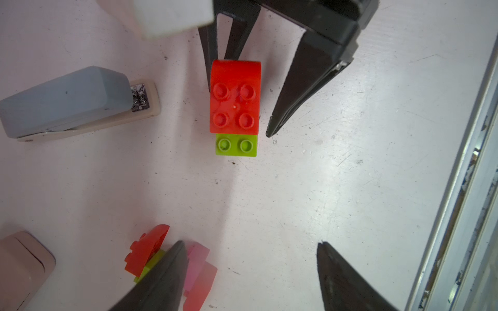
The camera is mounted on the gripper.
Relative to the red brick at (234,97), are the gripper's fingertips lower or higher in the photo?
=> In the photo, the gripper's fingertips appear lower than the red brick at (234,97).
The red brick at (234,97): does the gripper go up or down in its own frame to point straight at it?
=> Move up.
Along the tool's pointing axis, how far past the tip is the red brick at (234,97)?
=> 2.4 in from the fingertips.
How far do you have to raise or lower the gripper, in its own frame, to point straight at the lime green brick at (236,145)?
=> Move the gripper 1.3 in up.
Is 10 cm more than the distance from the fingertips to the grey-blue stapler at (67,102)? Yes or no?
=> No.
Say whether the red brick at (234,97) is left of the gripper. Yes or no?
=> Yes.
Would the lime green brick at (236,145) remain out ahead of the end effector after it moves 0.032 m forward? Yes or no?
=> Yes.
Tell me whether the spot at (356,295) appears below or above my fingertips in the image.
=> In the image, the spot at (356,295) is below the fingertips.
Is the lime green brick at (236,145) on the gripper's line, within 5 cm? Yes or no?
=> Yes.
